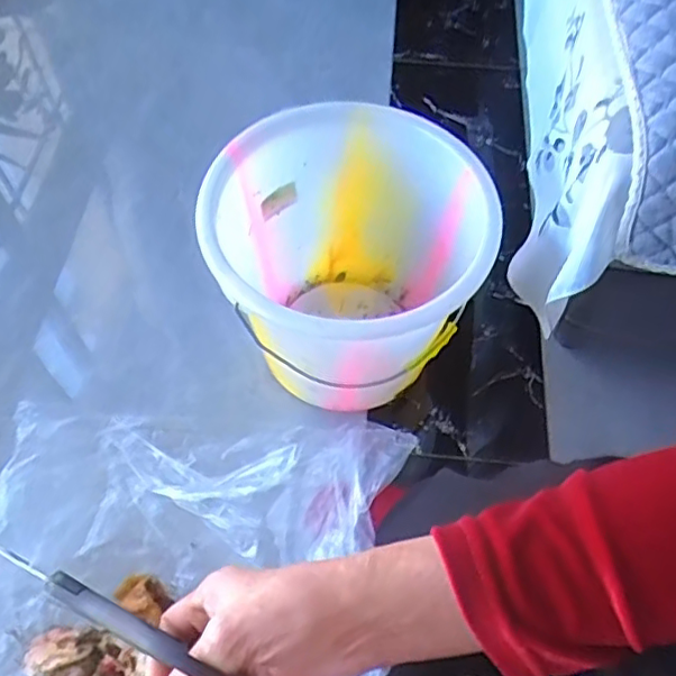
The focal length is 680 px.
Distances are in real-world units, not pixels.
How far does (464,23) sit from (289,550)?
3.132 ft

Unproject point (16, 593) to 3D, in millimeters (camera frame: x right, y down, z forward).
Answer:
(-375, 298, 793)

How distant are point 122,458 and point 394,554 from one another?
596 mm

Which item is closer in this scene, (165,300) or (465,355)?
(165,300)

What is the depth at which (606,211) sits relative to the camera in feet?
2.149

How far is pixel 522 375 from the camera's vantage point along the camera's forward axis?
956 millimetres

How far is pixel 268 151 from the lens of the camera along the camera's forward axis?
78.0cm

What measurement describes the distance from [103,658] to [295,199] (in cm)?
57.4

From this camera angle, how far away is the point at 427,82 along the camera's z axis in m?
1.110

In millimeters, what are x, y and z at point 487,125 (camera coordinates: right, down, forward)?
(247, -350, 1120)

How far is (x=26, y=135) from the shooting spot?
1.712m

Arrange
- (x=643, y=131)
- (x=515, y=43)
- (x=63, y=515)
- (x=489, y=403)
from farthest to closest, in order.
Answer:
(x=515, y=43) → (x=489, y=403) → (x=63, y=515) → (x=643, y=131)

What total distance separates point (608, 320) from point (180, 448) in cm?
55.2

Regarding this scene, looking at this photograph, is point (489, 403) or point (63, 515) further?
point (489, 403)

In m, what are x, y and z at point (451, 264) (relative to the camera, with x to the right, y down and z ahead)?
(0.158, -0.102, 0.943)

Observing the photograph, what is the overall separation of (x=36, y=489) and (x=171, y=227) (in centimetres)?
46.1

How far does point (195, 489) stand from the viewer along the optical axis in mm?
814

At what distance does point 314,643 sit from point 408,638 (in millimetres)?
45

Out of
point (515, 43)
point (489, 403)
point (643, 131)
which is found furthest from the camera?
point (515, 43)

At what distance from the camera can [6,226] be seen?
1941 mm

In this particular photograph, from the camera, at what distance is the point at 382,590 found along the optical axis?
1.063 feet

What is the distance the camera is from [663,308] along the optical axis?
29.18 inches
